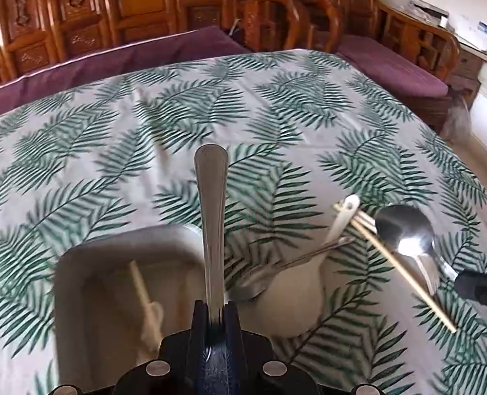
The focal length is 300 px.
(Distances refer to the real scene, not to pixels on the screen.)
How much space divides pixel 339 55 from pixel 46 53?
1078 mm

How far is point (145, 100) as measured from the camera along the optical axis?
457 mm

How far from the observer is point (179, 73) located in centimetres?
53.5

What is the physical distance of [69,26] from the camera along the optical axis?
872mm

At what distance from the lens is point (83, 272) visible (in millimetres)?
214

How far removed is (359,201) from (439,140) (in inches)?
11.47

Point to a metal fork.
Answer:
(212,216)

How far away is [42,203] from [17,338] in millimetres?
165

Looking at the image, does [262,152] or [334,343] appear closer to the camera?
[334,343]

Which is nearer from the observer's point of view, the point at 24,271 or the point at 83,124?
the point at 24,271

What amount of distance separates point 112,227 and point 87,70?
796 millimetres

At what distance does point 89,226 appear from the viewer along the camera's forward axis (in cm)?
28.1

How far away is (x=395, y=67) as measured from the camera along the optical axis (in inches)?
38.67

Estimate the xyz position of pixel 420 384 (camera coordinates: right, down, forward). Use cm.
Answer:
(16.6, 15.8, 19.5)

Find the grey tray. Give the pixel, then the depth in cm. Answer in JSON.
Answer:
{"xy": [80, 294], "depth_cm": 21.2}

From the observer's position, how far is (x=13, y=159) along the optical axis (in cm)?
35.5

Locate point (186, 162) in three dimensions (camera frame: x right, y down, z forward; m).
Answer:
(-0.069, -0.043, 0.355)

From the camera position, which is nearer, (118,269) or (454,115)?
(118,269)

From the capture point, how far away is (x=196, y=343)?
0.290 feet
